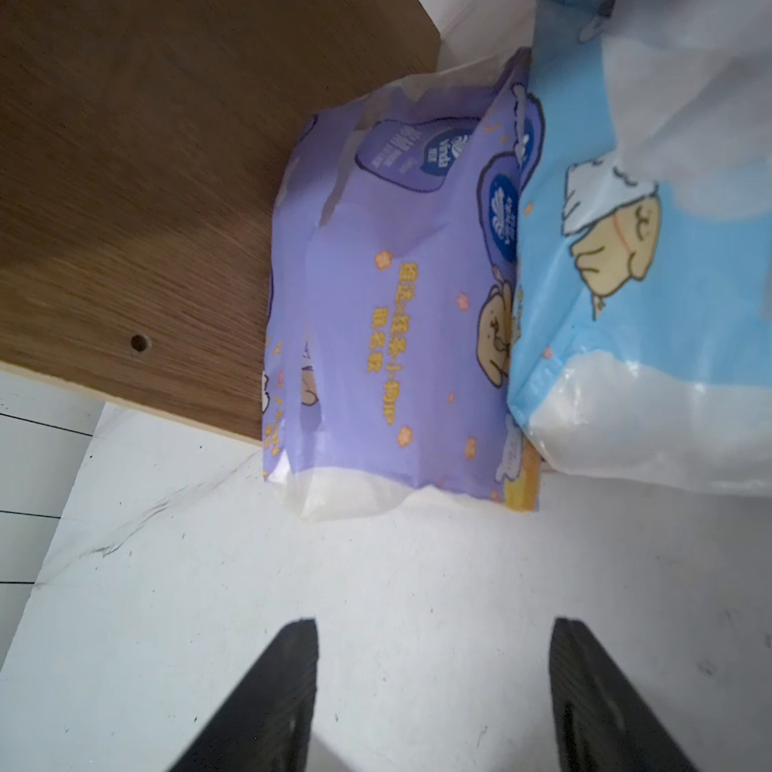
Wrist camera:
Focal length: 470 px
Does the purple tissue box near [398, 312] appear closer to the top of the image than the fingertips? Yes.
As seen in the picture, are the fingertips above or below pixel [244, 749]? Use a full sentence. The fingertips appear above pixel [244, 749] in the picture.
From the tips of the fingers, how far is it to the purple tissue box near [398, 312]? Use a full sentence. The separation between the fingertips and the purple tissue box near [398, 312] measures 86 millimeters.
